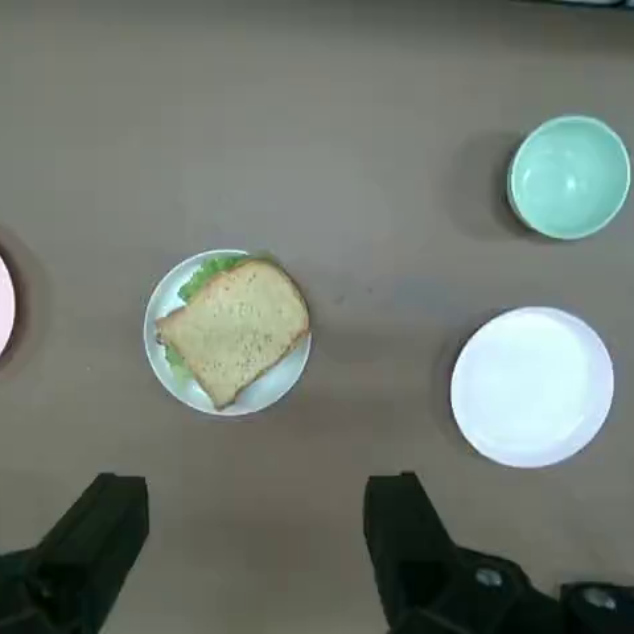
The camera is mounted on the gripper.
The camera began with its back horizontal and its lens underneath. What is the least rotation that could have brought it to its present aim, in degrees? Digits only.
7
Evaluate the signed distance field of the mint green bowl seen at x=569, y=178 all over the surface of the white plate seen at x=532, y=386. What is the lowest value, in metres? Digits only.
0.076
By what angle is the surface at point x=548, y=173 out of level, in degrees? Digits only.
5
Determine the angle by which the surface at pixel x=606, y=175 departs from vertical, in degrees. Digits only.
42
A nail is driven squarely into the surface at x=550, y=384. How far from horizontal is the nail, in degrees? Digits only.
88
